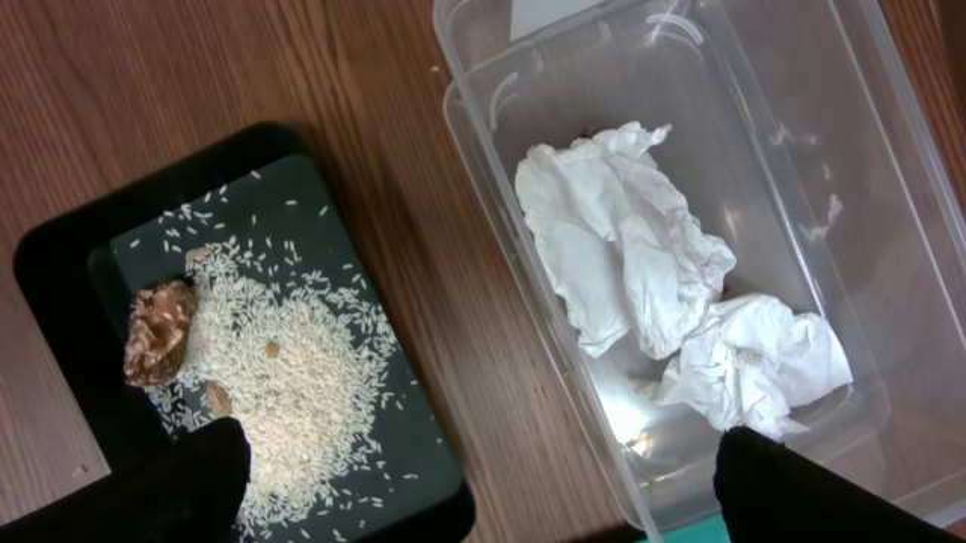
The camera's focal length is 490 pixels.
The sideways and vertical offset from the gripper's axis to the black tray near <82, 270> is 25.9 cm left and 6.3 cm down.
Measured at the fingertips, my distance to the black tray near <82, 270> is 33.9 cm.
